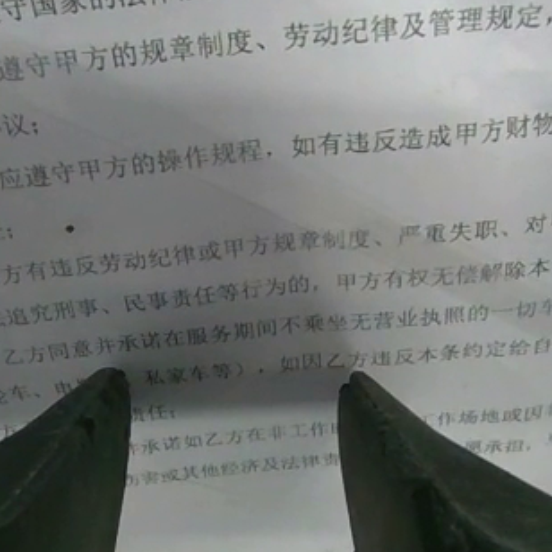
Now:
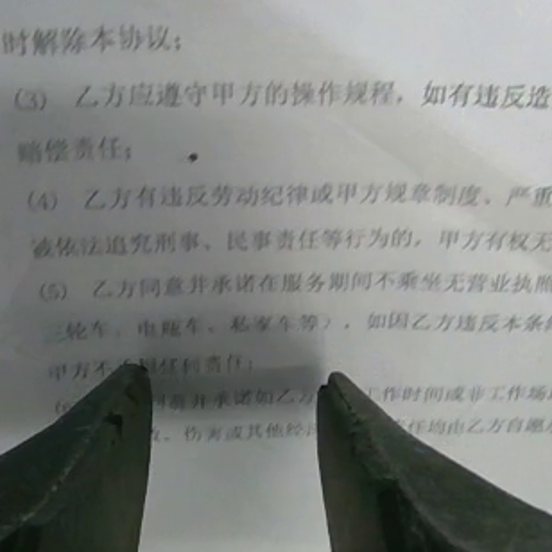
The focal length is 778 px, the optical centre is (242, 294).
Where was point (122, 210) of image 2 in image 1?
[16, 285]
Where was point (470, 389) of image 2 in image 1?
hidden
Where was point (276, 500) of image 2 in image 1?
[223, 537]
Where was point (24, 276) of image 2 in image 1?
out of view
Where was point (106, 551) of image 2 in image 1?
on the gripper
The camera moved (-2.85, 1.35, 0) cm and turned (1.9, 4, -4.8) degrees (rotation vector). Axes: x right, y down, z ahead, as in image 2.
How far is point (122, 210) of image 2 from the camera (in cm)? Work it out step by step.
Same point in image 1: (16, 285)
Lens distortion: small
With the camera's turn undone = (16, 285) rotated by (-1.9, -4, 4.8) degrees = (-44, 289)
Shift in x = -44 - 122 = -166 px
Pixels from centre = -44 - 242 = -286 px
Depth = (focal length * move right - pixels from centre * move ahead) / shift = (778 * (-2.85) - (-286) * 0) / (-166) = (-2217.3 - 0) / (-166) = -2217.3 / (-166) = 13.4 cm
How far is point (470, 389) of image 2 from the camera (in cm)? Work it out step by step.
Same point in image 1: hidden, so can't triangulate
Depth by eye: about 15.8 cm
